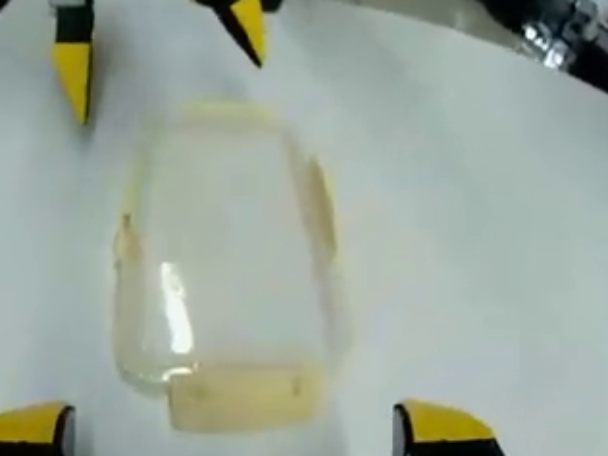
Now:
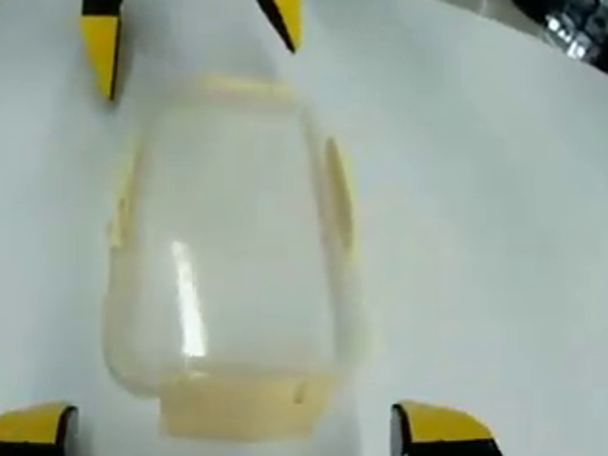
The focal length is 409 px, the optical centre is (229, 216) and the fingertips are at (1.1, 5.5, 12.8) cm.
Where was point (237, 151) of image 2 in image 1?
[225, 169]
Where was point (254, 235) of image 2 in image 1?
[245, 246]
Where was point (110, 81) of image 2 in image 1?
[84, 106]
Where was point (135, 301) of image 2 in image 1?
[142, 309]
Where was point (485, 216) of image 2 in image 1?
[463, 222]
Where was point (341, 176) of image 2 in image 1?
[324, 190]
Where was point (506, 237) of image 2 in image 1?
[485, 241]
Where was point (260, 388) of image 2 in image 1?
[261, 383]
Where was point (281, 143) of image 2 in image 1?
[267, 161]
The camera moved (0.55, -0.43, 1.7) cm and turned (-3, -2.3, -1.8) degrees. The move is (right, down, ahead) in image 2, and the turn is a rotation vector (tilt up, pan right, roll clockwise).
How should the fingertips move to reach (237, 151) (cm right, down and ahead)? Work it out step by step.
Match in image 1: (225, 169)
Lens distortion: small
Corrected for the turn = (225, 169) rotated by (3, 2.3, 1.8) degrees = (243, 147)
Disparity in x = 243 − 237 = 6 px, too small to triangulate
Estimated depth ≈ 22.6 cm
Right of the camera = (x − centre x) × depth / focal length = (237 − 229) × 22.6 / 409 = 0.4 cm
Down from the camera = (y − centre y) × depth / focal length = (151 − 216) × 22.6 / 409 = -3.6 cm
From the fingertips = (right, down, depth) − fingertips = (0.4, -3.6, 22.6) − (1.1, 5.5, 12.8) = (-0.7, -9.1, 9.8) cm
Between the fingers? no
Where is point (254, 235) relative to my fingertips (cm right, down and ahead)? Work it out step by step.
Match in image 1: (245, 246)
Lens distortion: small
Corrected for the turn = (245, 246) rotated by (3, 2.3, 1.8) degrees = (261, 225)
Disparity in y = 225 − 235 = -10 px
Pixels from centre = 225 − 216 = 9 px
Depth = (focal length × move down − pixels from centre × move ahead) / disparity = (409 × (-0.43) − 9 × 1.7) / (-10) = (-175.87 − 15.3) / (-10) = -191.17 / (-10) = 19.1 cm
Right of the camera = (x − centre x) × depth / focal length = (254 − 229) × 19.1 / 409 = 1.2 cm
Down from the camera = (y − centre y) × depth / focal length = (235 − 216) × 19.1 / 409 = 0.9 cm
From the fingertips = (right, down, depth) − fingertips = (1.2, 0.9, 19.1) − (1.1, 5.5, 12.8) = (0.1, -4.6, 6.3) cm
Between the fingers? no
